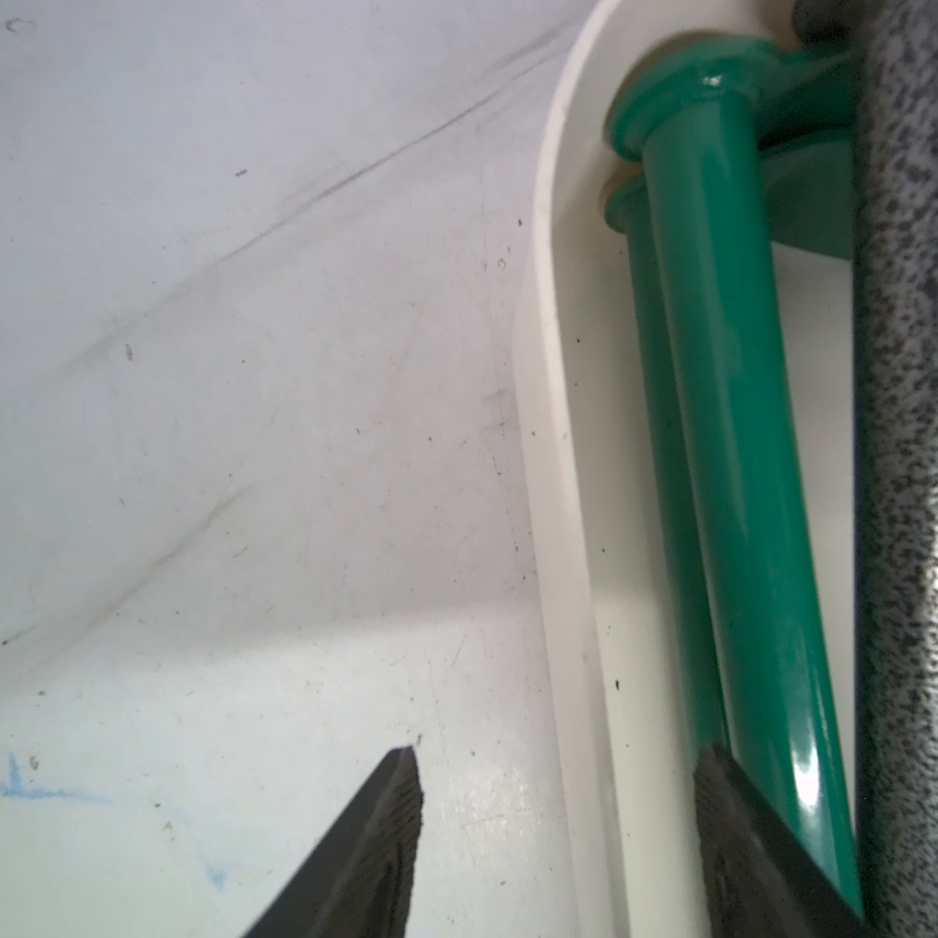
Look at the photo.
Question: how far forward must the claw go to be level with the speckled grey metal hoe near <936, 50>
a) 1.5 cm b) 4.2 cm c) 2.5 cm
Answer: c

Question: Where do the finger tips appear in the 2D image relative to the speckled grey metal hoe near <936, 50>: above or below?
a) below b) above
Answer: a

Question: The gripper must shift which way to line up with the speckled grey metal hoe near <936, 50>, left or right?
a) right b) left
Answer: a

